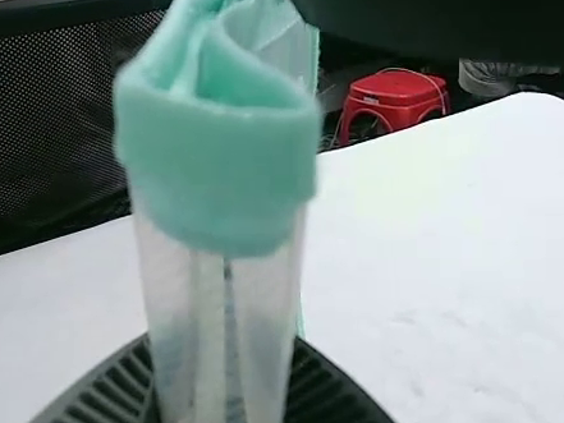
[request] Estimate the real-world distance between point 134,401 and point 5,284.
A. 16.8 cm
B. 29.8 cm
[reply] B
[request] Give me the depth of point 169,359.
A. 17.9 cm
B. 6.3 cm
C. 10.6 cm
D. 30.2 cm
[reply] C
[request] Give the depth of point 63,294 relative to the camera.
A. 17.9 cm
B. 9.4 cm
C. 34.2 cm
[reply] C
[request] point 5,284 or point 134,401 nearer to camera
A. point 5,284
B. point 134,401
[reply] B
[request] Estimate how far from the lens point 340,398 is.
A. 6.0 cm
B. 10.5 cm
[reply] B
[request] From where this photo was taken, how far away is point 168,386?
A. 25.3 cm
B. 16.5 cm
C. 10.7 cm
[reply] C
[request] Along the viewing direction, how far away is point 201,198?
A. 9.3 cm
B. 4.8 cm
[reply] A
